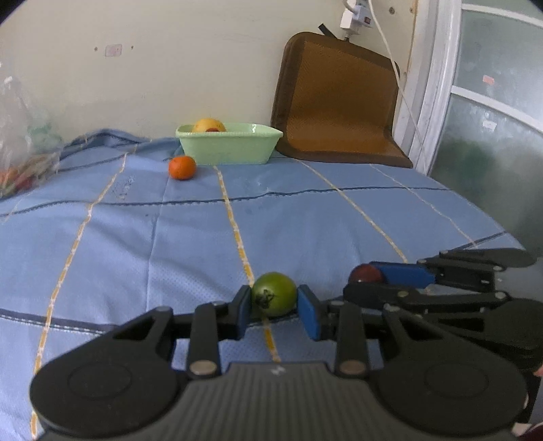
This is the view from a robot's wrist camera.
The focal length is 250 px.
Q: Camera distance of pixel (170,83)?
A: 390 millimeters
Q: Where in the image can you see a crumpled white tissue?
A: I can't tell, because I don't see any crumpled white tissue.
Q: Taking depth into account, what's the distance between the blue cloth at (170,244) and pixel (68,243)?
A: 106 millimeters
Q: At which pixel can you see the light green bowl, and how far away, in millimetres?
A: (231,148), 358 millimeters
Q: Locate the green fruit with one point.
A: (273,293)
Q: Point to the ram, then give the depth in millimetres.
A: I can't spot any ram.
